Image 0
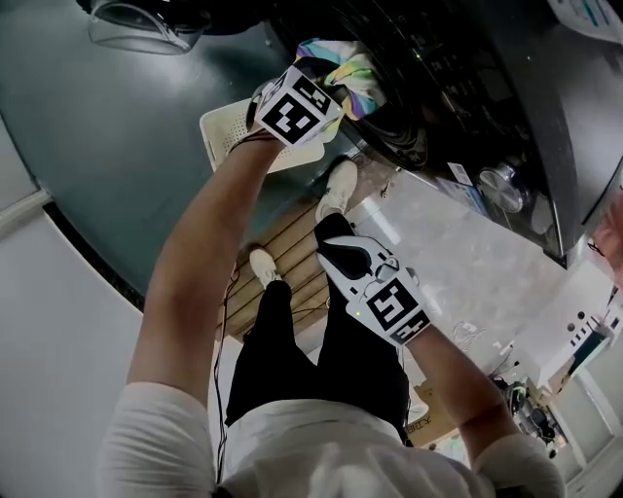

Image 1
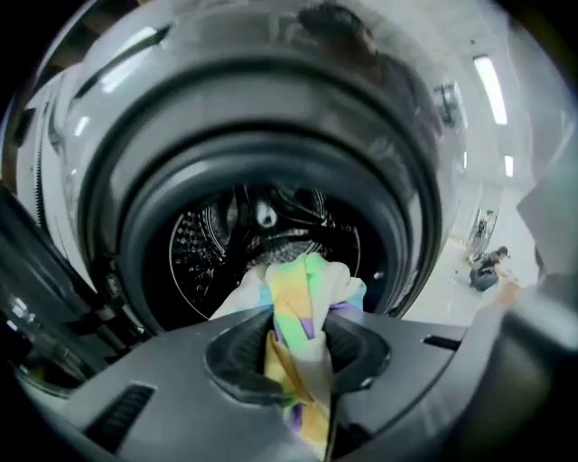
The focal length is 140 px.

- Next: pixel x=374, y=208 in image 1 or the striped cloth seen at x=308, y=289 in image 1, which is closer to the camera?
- the striped cloth seen at x=308, y=289 in image 1
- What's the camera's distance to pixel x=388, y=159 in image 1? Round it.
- 9 centimeters
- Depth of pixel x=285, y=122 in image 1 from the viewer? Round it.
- 7 centimeters
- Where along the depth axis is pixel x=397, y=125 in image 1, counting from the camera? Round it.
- 7 centimeters
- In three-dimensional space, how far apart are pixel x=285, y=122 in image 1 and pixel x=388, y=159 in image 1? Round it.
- 8 centimeters
